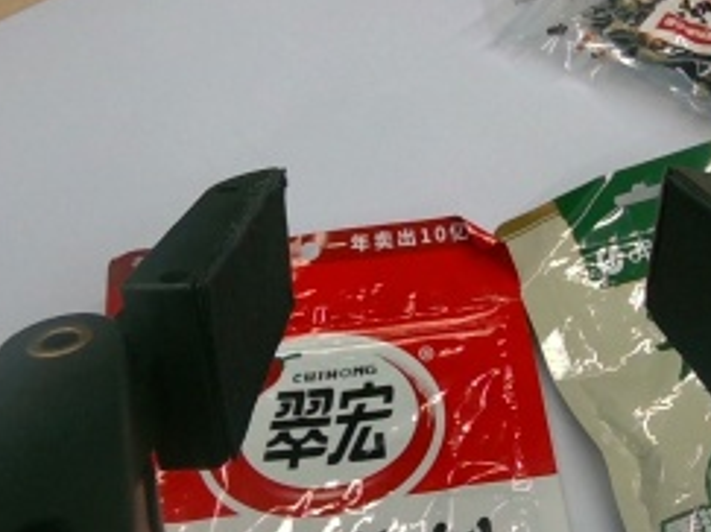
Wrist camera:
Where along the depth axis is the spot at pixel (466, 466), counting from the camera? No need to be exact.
8 in
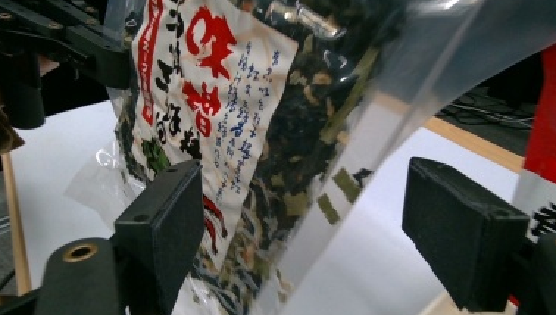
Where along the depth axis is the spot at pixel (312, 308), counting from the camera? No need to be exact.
10 in
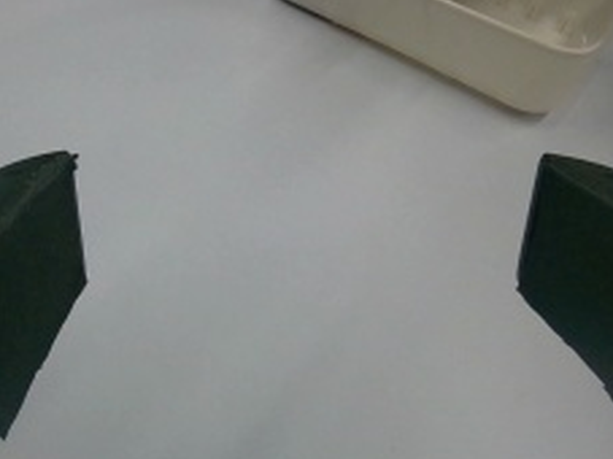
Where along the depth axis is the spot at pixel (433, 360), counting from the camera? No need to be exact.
10 in
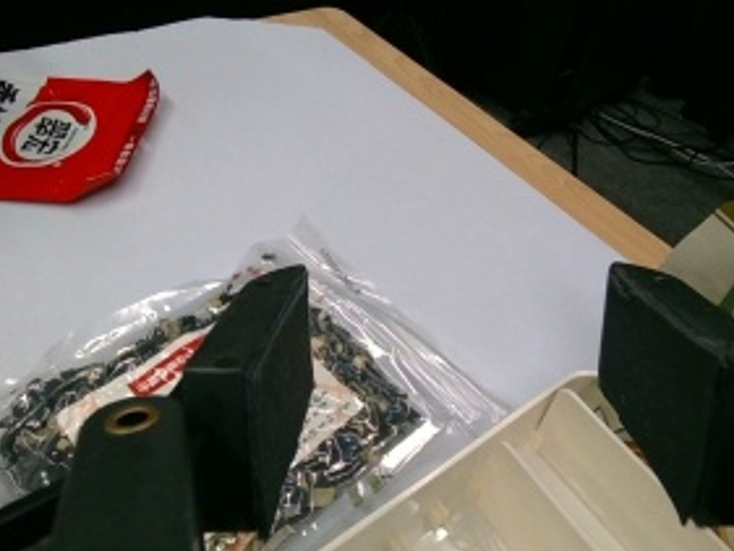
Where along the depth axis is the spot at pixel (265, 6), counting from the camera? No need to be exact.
50 in
